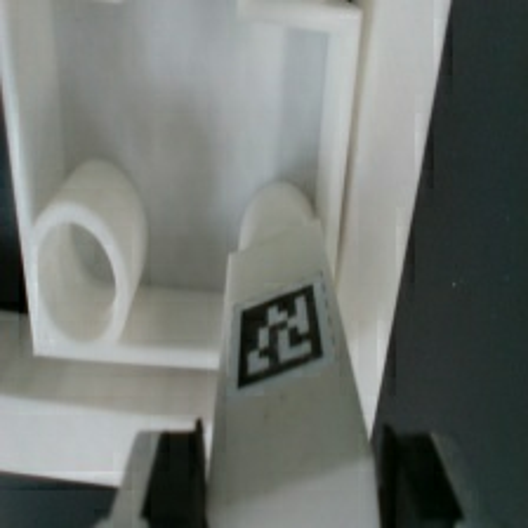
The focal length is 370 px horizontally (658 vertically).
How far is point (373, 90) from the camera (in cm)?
11.1
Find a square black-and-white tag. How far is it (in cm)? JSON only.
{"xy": [284, 333], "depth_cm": 9.6}
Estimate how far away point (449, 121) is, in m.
0.145
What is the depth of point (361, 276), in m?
0.126
